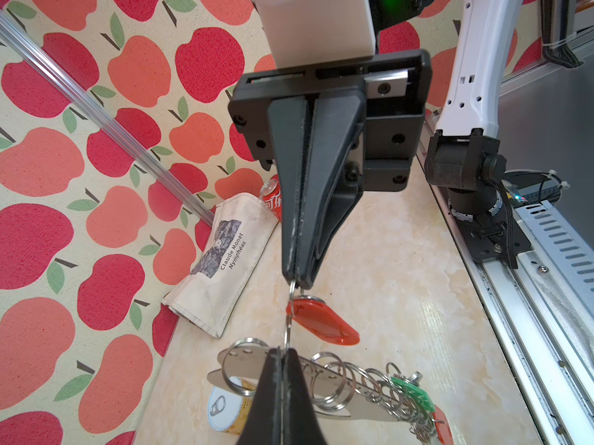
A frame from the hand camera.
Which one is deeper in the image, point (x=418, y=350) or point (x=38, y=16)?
Point (x=38, y=16)
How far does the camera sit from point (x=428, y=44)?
556 mm
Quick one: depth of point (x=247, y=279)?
642 mm
